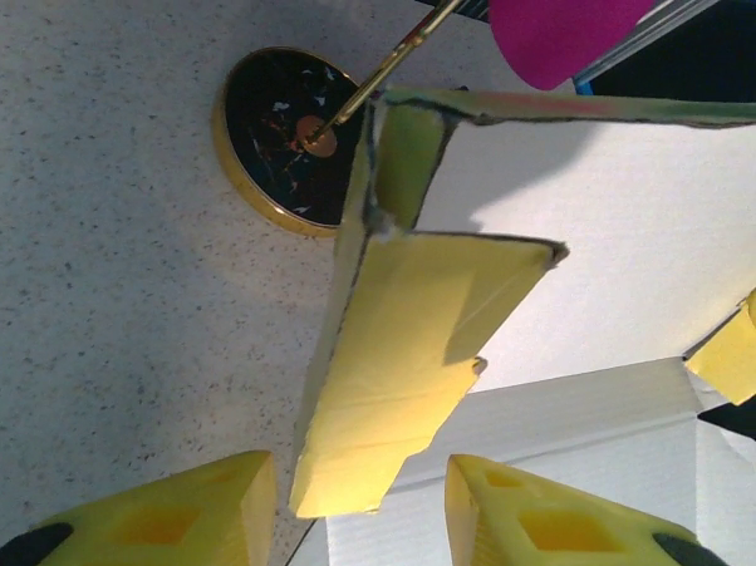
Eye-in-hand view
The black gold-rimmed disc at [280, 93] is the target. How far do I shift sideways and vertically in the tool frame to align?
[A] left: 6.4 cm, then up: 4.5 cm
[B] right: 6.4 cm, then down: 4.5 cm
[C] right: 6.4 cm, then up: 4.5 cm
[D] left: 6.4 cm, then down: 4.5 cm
[A]
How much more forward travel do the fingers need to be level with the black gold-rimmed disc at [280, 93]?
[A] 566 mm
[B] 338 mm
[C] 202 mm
[B]
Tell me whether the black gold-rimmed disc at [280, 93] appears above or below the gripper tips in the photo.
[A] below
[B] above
[B]
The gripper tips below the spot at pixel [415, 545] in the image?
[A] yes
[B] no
[B]
